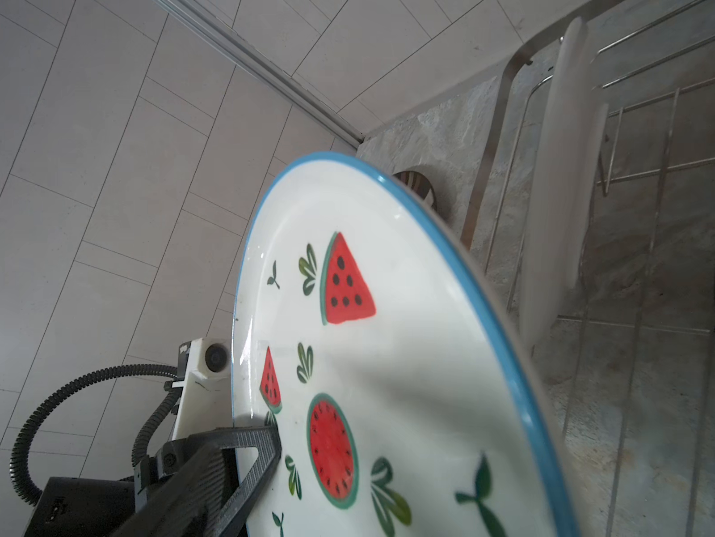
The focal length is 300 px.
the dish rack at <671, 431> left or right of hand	right
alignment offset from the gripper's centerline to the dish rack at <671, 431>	right 21.9 cm; down 7.4 cm
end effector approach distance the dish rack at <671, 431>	7.0 cm
